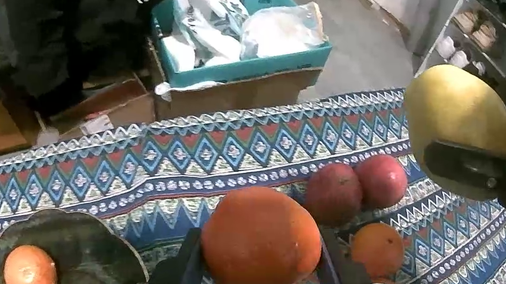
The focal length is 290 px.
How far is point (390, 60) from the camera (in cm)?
127.5
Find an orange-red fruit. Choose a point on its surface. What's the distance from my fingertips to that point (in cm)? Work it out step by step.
Where the fingertips would meet: at (257, 235), depth ≈ 13.1 cm
Orange-red fruit: at (261, 243), depth ≈ 9.1 cm
Ahead = object depth - fingertip depth = 9.1 - 13.1 = -4.0 cm
Right of the fingertips ≈ 0.1 cm
Down from the fingertips ≈ -0.8 cm
Distance = sqrt(ahead^2 + right^2 + down^2) = sqrt((-4.0)^2 + 0.1^2 + (-0.8)^2) = 4.1 cm
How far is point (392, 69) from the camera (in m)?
1.230
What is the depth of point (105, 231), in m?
0.243
